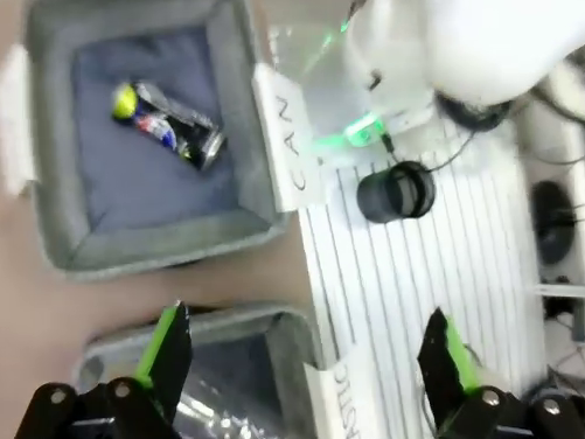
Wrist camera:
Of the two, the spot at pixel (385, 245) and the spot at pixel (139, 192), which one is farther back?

The spot at pixel (385, 245)

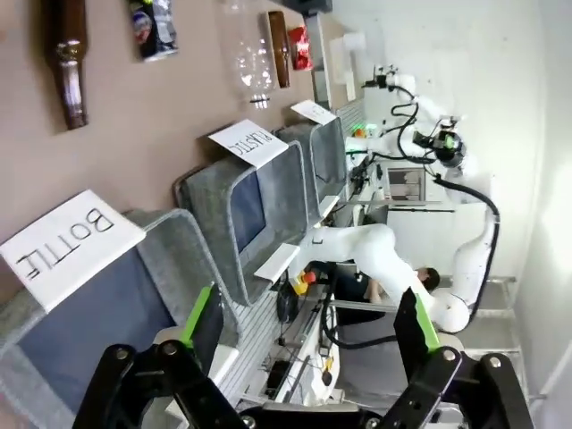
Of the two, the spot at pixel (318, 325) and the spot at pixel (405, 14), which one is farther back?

The spot at pixel (405, 14)

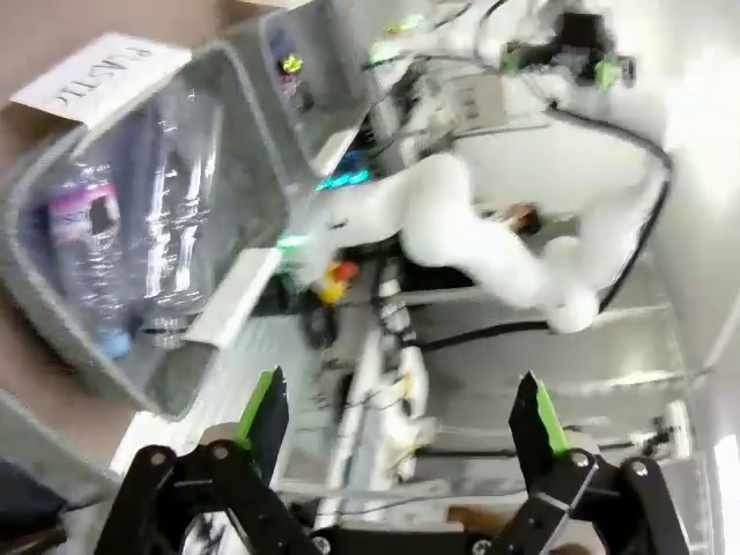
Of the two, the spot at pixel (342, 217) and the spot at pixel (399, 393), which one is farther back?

The spot at pixel (399, 393)

